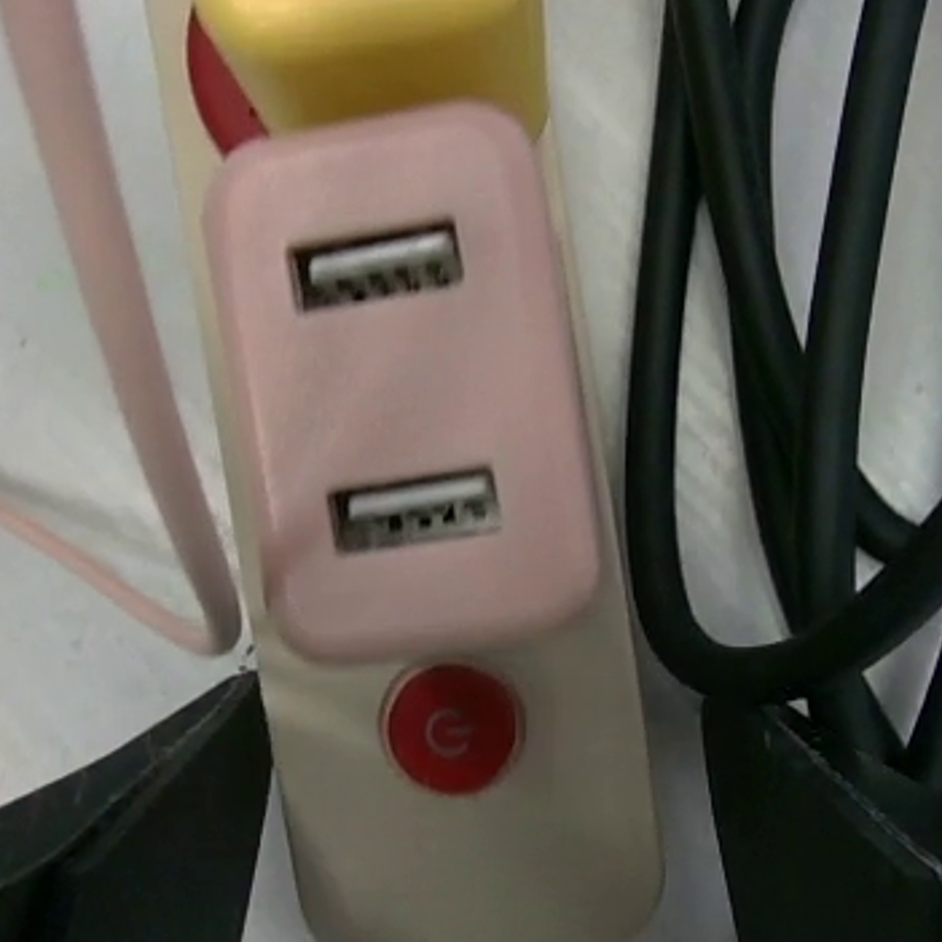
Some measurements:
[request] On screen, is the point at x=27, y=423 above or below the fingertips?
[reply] Above.
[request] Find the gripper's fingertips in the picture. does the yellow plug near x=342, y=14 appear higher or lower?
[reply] Higher.
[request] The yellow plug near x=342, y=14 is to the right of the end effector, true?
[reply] No.
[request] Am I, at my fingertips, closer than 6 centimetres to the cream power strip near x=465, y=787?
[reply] Yes.
